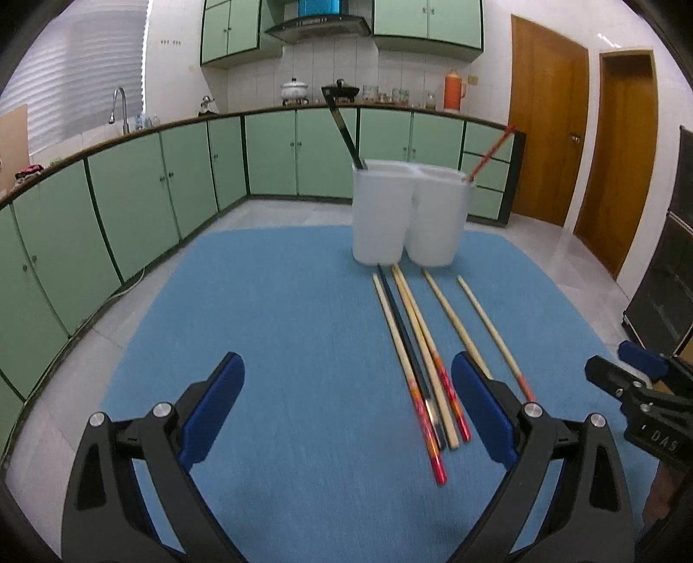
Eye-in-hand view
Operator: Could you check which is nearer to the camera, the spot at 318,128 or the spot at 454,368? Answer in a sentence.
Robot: The spot at 454,368 is closest.
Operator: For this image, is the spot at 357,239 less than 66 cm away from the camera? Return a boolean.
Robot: True
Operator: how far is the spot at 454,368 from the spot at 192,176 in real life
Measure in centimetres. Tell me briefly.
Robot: 177.8 cm or so.
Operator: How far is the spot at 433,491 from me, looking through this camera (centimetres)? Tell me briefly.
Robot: Roughly 12.7 cm from the viewpoint.
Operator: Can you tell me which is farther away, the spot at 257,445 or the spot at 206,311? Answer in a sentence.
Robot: I think the spot at 206,311.
